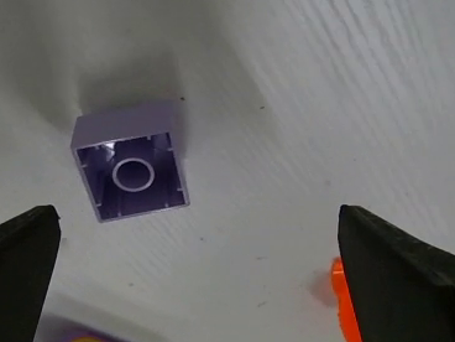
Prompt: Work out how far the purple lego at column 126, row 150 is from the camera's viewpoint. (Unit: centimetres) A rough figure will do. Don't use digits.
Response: fifteen centimetres

